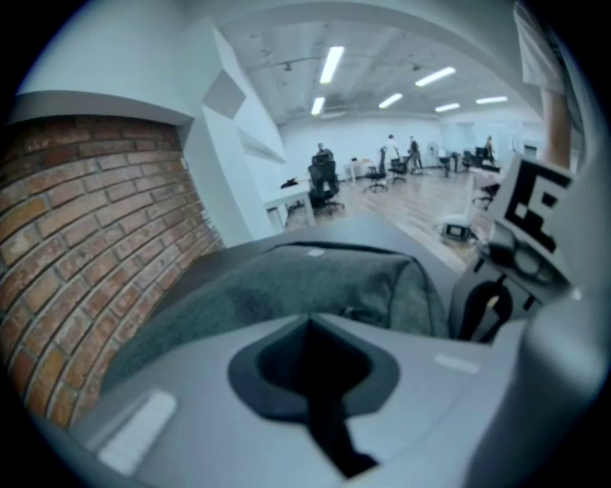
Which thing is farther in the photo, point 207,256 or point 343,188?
point 343,188

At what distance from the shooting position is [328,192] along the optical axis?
2653mm

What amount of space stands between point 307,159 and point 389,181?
281.1 centimetres

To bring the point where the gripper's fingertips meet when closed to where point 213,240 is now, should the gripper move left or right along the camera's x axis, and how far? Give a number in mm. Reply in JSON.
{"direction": "left", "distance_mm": 536}

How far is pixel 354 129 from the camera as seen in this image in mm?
4110

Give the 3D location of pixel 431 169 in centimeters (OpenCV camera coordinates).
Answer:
(510.1, -307.7, 442.1)

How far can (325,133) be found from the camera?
13.797 ft

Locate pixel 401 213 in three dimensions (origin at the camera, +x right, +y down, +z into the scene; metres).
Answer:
(1.578, -0.514, 2.127)

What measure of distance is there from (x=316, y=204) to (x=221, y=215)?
2.46m

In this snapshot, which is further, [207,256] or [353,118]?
[353,118]

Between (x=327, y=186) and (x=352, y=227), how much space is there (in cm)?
239.2

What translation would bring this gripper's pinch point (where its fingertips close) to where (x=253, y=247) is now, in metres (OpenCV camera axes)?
(-0.207, -0.039, 0.405)

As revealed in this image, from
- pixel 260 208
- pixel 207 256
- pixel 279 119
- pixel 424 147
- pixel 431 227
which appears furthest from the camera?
pixel 424 147

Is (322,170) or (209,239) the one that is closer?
(209,239)

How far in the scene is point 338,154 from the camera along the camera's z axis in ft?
14.84

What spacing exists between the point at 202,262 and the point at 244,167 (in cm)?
73.1

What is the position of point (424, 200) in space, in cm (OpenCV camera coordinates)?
(233.5, -85.9, 233.3)

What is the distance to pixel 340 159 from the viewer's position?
4604 mm

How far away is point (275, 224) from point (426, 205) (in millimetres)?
2687

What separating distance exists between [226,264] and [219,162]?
0.54 meters

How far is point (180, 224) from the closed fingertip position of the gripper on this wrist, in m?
0.71

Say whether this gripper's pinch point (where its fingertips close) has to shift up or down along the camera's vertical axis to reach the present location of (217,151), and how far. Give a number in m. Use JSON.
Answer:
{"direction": "up", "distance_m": 0.526}

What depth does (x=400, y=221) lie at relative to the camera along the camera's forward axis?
1920 millimetres

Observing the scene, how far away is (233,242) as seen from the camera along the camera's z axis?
0.82 m

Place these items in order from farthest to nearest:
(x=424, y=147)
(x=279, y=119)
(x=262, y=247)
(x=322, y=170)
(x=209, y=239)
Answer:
(x=424, y=147)
(x=279, y=119)
(x=322, y=170)
(x=209, y=239)
(x=262, y=247)

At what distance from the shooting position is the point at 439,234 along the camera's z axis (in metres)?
1.42

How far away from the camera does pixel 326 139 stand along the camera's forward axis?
4.29 m
